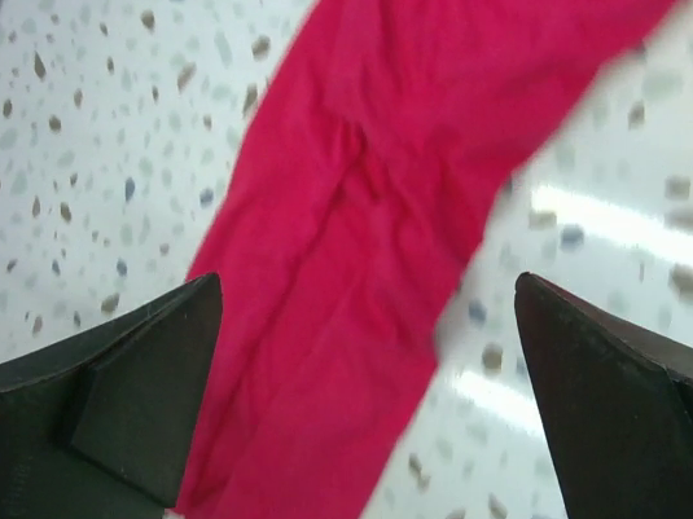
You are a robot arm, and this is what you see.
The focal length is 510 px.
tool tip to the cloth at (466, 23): 267 mm
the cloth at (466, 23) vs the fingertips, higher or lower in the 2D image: higher
